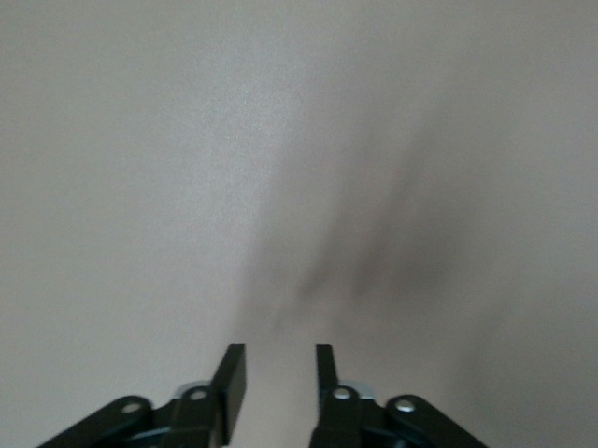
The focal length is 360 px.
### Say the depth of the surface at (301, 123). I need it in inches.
8.0 inches, roughly.

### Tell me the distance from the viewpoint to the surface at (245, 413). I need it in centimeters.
Around 22.5 centimeters.

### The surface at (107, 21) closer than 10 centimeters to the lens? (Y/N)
N.

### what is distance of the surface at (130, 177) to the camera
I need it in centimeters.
I'd estimate 20.7 centimeters.

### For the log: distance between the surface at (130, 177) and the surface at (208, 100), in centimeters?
roughly 6.3 centimeters

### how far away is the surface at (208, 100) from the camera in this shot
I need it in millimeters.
I'd say 201 millimeters.

